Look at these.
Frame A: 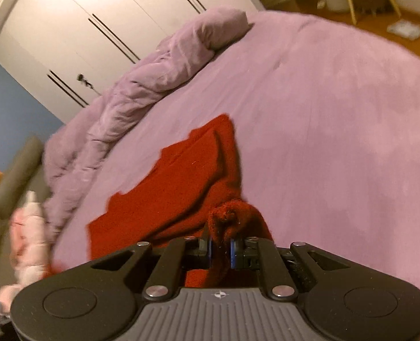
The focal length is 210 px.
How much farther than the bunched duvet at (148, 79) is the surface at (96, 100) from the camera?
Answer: ~0.292 metres
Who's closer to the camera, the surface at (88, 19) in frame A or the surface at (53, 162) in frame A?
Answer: the surface at (53, 162) in frame A
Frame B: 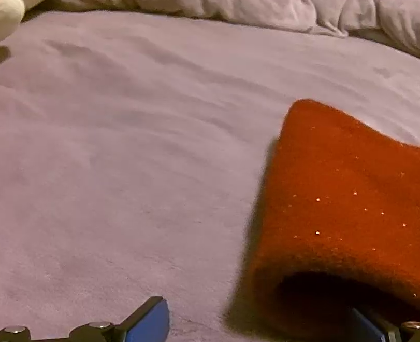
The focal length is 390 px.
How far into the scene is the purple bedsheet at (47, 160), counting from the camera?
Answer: ~0.234 metres
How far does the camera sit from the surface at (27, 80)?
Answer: ~0.335 metres
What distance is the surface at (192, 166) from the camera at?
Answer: ~0.250 metres
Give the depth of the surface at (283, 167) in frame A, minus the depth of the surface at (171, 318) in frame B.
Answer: 0.108 metres
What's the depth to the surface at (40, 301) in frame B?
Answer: ~0.146 metres
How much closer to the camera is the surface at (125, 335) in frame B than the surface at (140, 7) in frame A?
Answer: 1.375 metres
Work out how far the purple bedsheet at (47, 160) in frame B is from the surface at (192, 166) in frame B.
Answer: ~0.095 metres
